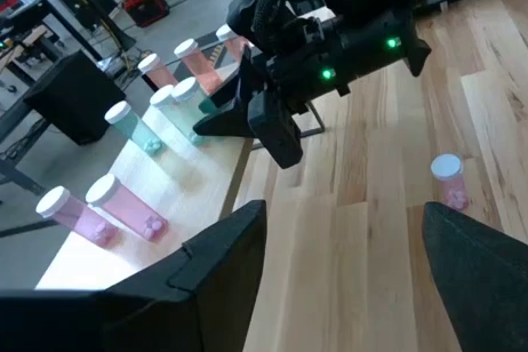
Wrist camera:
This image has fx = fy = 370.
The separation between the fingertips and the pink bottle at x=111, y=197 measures 238mm.
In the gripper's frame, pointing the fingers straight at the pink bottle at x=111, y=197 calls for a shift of 167mm left and 70mm down.
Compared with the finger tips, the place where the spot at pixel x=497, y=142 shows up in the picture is higher.
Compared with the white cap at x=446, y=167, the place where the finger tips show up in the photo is lower.
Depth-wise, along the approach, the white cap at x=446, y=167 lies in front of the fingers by 215mm.
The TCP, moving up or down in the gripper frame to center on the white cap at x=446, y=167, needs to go 70mm down.
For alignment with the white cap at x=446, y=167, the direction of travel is right.
